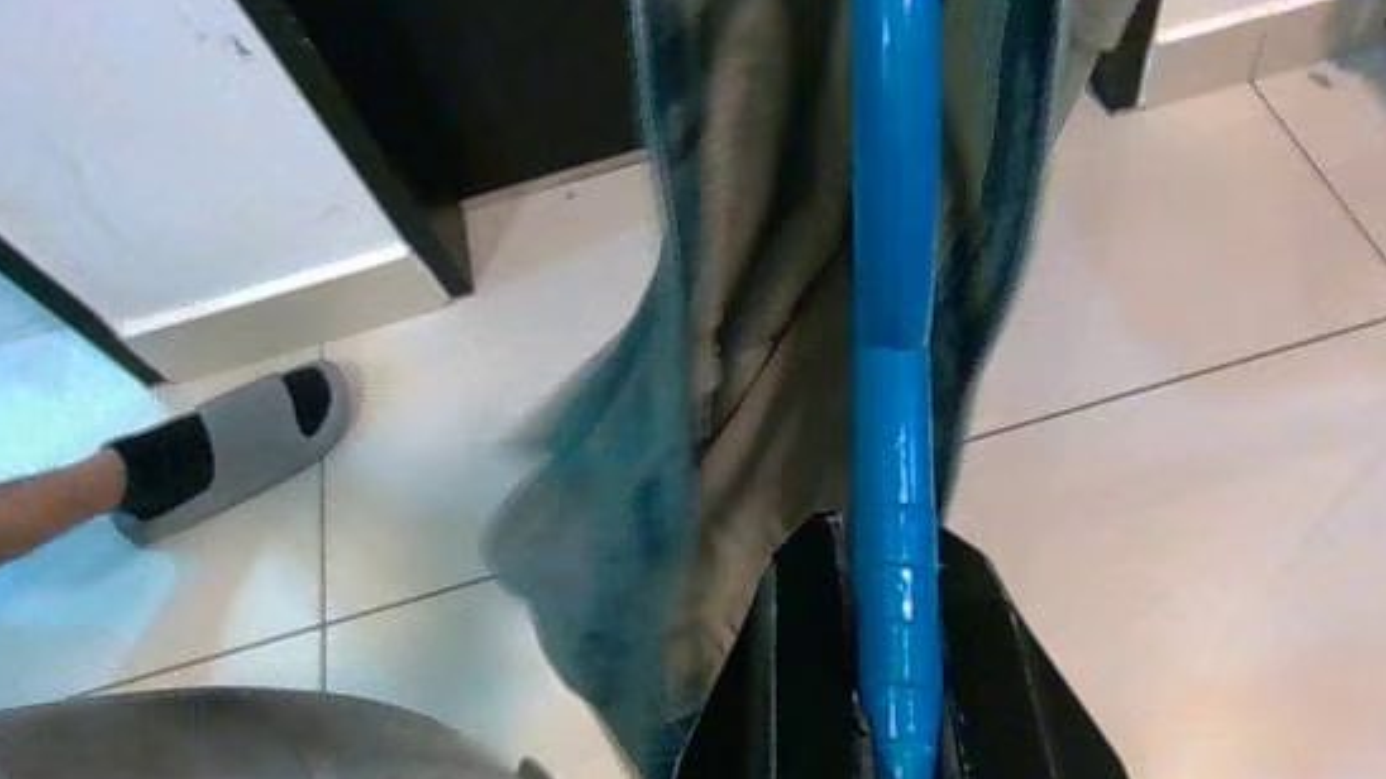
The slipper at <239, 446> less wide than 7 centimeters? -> no
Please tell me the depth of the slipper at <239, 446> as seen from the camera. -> 100.3 centimeters
